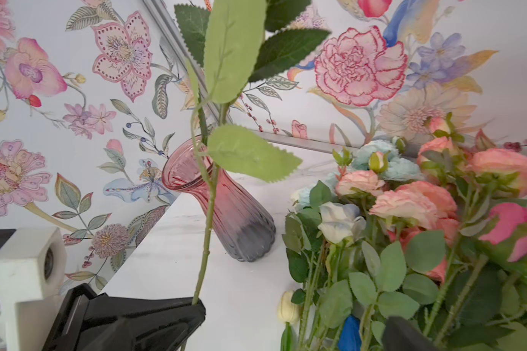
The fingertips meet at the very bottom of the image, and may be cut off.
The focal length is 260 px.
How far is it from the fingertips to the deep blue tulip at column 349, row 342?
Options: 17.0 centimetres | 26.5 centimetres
26.5 centimetres
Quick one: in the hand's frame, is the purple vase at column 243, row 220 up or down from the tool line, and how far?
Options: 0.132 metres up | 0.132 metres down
0.132 metres down
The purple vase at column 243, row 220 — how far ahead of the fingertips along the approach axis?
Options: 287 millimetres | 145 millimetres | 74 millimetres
287 millimetres
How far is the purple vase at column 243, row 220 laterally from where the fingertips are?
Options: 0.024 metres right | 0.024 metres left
0.024 metres left
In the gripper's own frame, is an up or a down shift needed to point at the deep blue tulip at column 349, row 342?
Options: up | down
down
